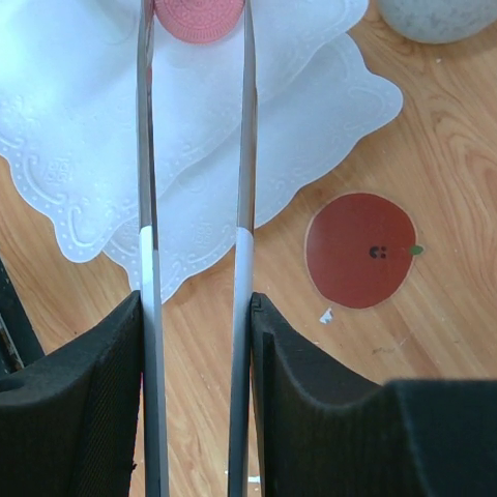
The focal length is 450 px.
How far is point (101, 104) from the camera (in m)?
0.248
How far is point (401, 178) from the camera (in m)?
0.327
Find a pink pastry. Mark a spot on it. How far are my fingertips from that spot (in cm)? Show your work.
Where the fingertips would meet: at (200, 304), depth ≈ 14.9 cm
Pink pastry: at (199, 21), depth ≈ 21.7 cm
Ahead = object depth - fingertip depth = 21.7 - 14.9 = 6.8 cm
Right of the fingertips ≈ -0.3 cm
Down from the fingertips ≈ -12.9 cm
Total distance = √(ahead² + right² + down²) = √(6.8² + (-0.3)² + (-12.9)²) = 14.6 cm
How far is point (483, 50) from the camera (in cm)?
32.0
